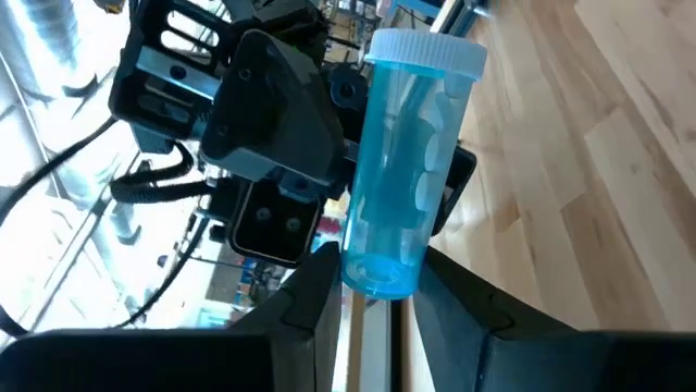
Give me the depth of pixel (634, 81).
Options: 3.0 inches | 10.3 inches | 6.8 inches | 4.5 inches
10.3 inches
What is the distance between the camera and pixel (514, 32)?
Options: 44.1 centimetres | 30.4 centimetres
44.1 centimetres
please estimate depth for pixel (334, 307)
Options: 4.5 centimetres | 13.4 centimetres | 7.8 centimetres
7.8 centimetres
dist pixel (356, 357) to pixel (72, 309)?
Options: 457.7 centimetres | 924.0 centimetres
457.7 centimetres
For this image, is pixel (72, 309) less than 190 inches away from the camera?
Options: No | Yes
Yes
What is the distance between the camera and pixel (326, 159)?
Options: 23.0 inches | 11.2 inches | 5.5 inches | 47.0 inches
5.5 inches
